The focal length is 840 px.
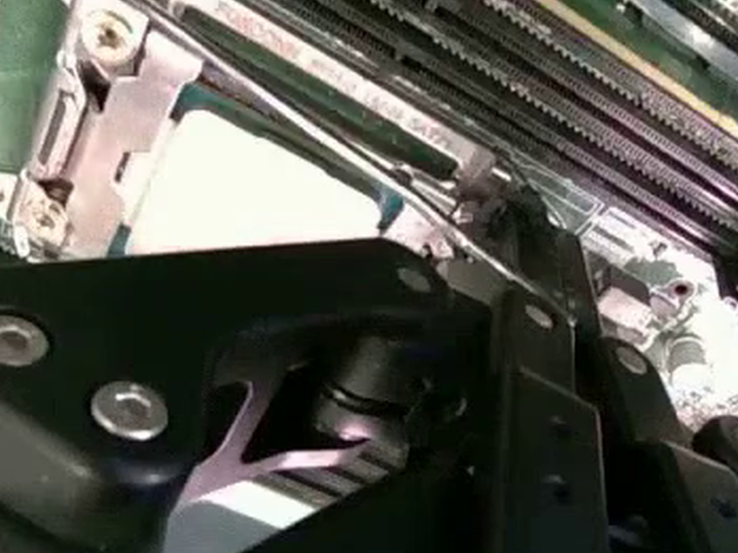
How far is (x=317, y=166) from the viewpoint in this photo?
15.2 cm

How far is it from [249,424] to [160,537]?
2.4cm

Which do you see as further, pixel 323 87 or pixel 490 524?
pixel 323 87

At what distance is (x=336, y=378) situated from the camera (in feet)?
0.355

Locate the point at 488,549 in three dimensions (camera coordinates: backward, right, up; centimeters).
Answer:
(-7.0, 1.0, -2.3)

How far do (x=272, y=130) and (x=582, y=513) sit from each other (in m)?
0.096

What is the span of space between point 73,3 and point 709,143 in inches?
4.29

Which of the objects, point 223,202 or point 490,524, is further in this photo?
point 223,202

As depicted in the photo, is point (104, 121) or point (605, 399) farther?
point (104, 121)

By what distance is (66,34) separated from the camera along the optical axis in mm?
148

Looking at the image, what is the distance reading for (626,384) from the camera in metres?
0.113

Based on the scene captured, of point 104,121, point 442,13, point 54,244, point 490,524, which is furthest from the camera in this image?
point 54,244

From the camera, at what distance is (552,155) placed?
0.148 m

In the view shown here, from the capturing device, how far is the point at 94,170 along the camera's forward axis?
0.164 metres

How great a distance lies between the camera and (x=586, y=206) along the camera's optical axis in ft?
0.514

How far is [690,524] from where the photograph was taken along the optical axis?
8.3 centimetres

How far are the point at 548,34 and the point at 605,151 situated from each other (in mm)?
25

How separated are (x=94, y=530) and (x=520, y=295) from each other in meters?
0.069

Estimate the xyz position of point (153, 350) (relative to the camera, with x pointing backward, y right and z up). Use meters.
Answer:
(-0.083, -0.020, -0.007)

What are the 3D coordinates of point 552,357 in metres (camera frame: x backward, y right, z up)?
(-0.108, 0.024, -0.011)

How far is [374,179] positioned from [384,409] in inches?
2.28

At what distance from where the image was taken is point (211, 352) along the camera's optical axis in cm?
8.6

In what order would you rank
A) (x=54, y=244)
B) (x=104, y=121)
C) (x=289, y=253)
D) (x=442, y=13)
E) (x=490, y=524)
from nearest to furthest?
1. (x=490, y=524)
2. (x=289, y=253)
3. (x=442, y=13)
4. (x=104, y=121)
5. (x=54, y=244)
